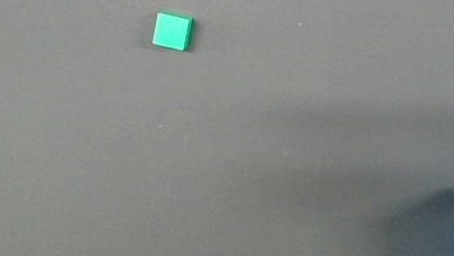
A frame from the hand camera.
1. How wide does the hand have to open to take the green cube @ column 174, row 27? Answer in cm. Reply in plain English.
The breadth of the green cube @ column 174, row 27 is about 4.1 centimetres.
2. At what distance from the camera does the green cube @ column 174, row 27 appear? Answer in cm. Reply in plain English.
The estimated depth of the green cube @ column 174, row 27 from the camera is 56.2 centimetres.
